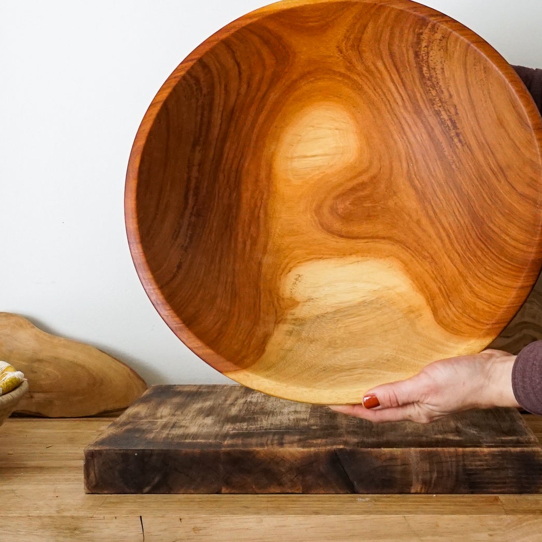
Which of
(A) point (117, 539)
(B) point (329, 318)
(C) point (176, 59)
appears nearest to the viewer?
(A) point (117, 539)

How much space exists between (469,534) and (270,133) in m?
0.53

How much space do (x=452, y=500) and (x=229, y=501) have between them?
248 mm

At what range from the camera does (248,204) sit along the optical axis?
36.5 inches

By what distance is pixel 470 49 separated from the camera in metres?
0.78

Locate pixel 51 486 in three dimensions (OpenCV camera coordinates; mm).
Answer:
(-258, 254, 863)

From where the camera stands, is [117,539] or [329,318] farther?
[329,318]

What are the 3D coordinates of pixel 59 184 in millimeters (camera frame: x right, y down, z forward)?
(-343, -141, 1175)

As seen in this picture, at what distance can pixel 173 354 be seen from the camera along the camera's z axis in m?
1.22

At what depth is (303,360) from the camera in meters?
0.88

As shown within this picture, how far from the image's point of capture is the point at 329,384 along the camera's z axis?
0.85 m

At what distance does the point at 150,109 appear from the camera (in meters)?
0.78

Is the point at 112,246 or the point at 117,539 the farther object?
the point at 112,246

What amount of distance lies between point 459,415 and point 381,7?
0.52 metres

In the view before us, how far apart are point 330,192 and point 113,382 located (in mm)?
497

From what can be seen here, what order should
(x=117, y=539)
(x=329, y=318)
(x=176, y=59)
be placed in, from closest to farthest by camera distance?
(x=117, y=539) < (x=329, y=318) < (x=176, y=59)

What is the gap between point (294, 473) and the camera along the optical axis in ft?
2.69

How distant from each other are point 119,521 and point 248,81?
20.7 inches

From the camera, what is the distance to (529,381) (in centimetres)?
71

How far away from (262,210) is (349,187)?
0.39ft

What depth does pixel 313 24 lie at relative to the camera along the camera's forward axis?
84 centimetres

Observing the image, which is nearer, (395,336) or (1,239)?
(395,336)

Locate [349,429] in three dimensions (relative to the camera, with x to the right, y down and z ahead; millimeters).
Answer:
(97, 194, 878)
